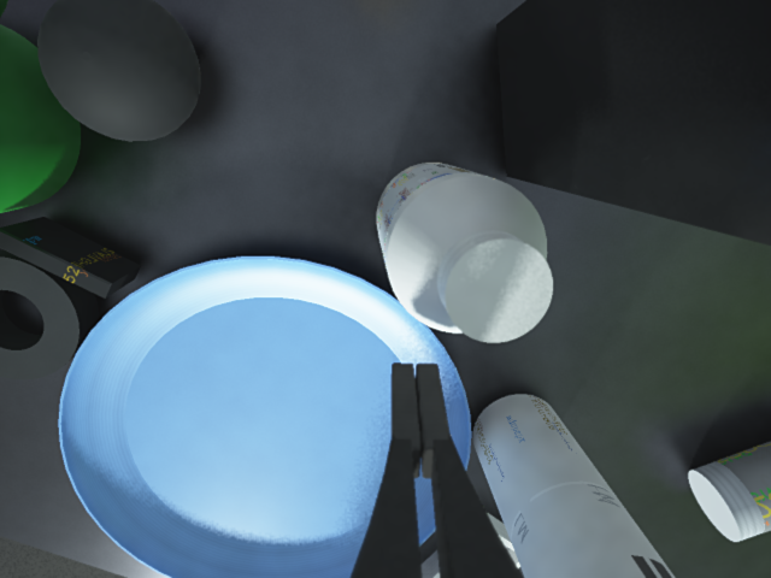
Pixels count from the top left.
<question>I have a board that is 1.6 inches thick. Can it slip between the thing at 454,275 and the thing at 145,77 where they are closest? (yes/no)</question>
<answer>Yes</answer>
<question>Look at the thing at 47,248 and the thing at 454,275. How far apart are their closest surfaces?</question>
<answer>4.9 inches</answer>
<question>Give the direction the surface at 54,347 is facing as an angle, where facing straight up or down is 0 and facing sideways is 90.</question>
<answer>0 deg</answer>
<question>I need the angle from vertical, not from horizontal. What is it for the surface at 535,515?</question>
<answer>0 deg</answer>
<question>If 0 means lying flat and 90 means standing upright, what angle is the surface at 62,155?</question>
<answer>89 deg</answer>
